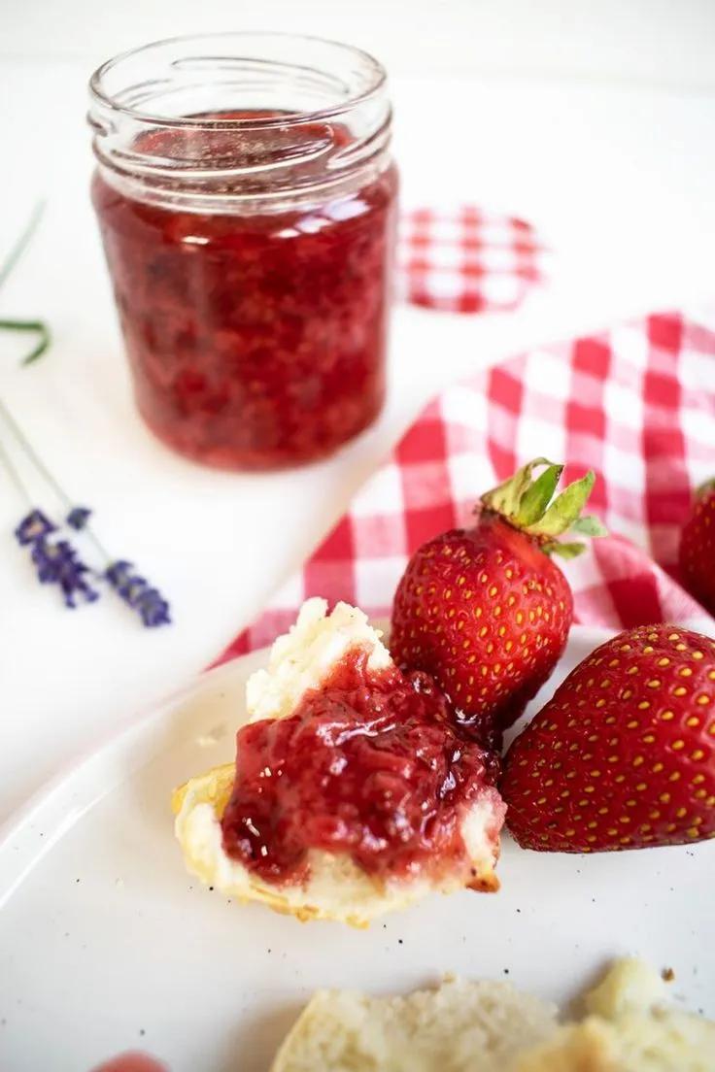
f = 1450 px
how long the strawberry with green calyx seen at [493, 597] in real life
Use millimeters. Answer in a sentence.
In the real world, the longest dimension of the strawberry with green calyx seen at [493, 597] is about 50 mm.
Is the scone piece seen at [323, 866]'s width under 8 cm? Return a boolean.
True
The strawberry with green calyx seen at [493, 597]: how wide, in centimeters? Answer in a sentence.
The strawberry with green calyx seen at [493, 597] has a width of 3.3 cm.
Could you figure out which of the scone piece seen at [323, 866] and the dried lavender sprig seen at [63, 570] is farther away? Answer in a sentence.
Between the scone piece seen at [323, 866] and the dried lavender sprig seen at [63, 570], the more distant from the lens is the dried lavender sprig.
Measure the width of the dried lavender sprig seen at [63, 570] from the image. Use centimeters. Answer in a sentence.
In reality, the dried lavender sprig seen at [63, 570] is 1.0 cm wide.
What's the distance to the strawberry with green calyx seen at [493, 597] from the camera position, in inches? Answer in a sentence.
The strawberry with green calyx seen at [493, 597] appears at a camera distance of 10.9 in.
